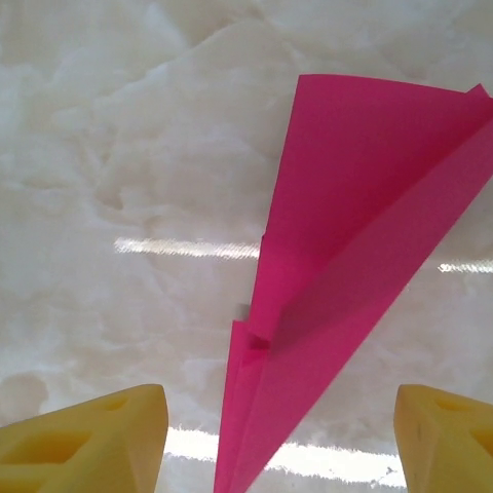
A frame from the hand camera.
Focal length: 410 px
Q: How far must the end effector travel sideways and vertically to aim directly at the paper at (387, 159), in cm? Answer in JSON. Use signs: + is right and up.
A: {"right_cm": 4.1, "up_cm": 3.6}
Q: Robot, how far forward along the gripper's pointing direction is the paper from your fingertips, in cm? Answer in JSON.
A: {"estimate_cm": 8.7}
